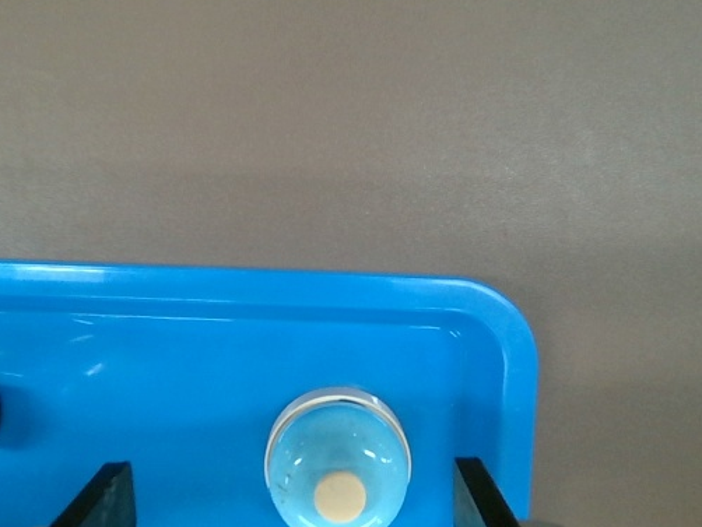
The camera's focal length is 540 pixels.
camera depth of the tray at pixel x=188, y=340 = 24.1 centimetres.
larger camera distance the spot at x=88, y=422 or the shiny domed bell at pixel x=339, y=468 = The spot at x=88, y=422.
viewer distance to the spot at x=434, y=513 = 25.1 centimetres.
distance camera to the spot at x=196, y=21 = 23.9 centimetres.
